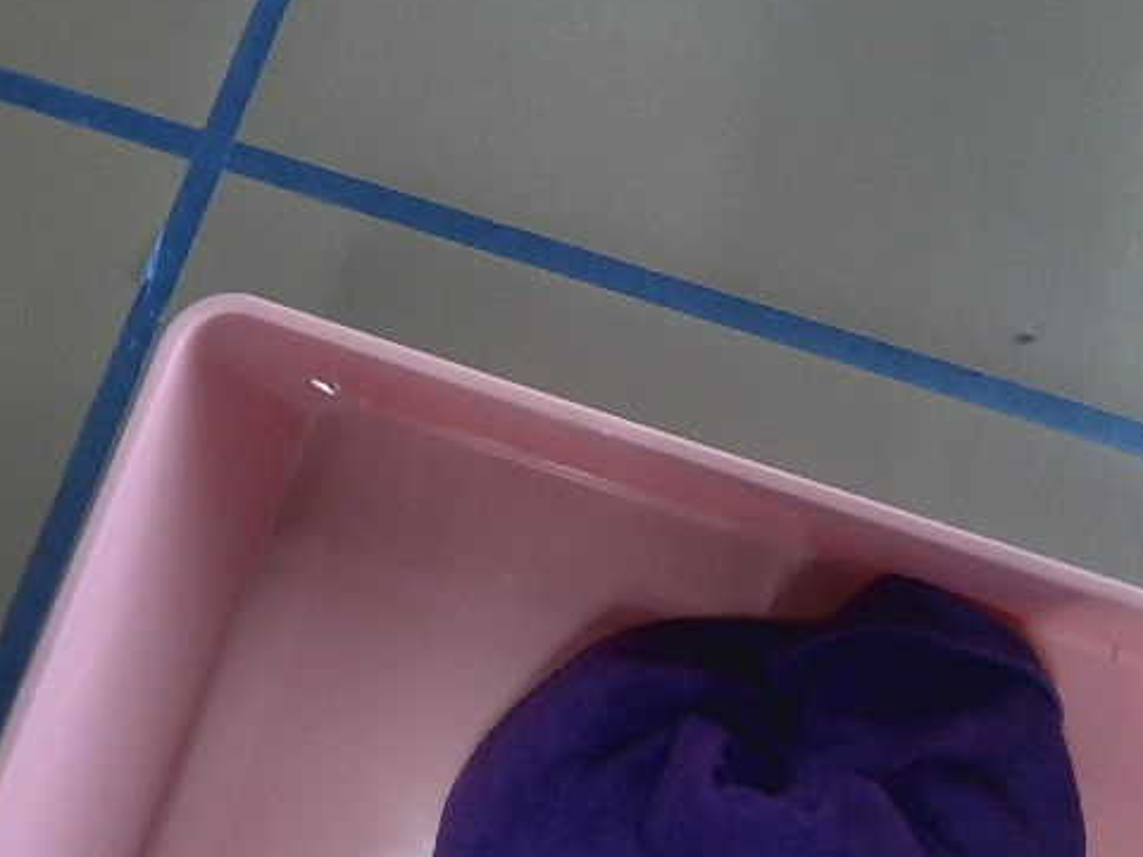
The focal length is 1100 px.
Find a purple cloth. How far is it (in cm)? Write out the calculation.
Location: (872, 748)
Edge pixels: (486, 736), (1060, 736)
Size in the image = 1060 − 486 = 574 px
Physical size ≈ 16.1 cm
Depth = focal length × physical size ÷ size in the image = 1100 × 16.1 ÷ 574 = 30.9 cm
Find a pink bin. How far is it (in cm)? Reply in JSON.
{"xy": [353, 534], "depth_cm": 32.4}
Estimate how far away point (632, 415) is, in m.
0.34
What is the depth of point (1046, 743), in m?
0.31
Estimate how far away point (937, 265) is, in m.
0.35
